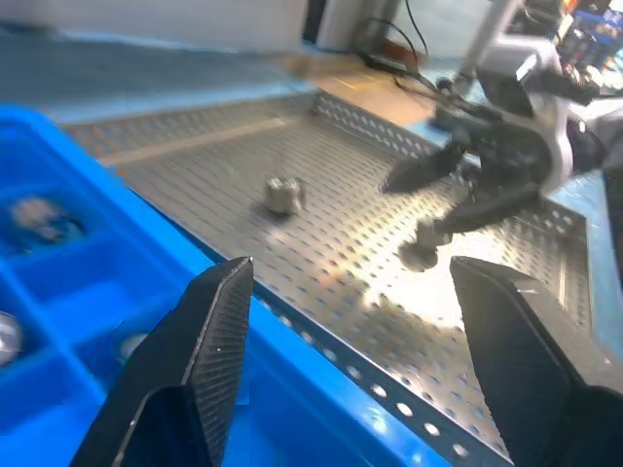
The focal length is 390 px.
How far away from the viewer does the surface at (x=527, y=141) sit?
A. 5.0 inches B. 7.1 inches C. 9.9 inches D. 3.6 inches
C. 9.9 inches
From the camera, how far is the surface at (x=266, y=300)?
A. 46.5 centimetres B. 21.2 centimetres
B. 21.2 centimetres
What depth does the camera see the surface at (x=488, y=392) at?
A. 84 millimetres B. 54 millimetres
A. 84 millimetres
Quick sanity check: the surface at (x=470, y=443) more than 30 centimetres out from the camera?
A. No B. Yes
A. No
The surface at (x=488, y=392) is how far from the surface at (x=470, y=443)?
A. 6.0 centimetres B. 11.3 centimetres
B. 11.3 centimetres
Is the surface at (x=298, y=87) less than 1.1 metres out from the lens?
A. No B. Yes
B. Yes
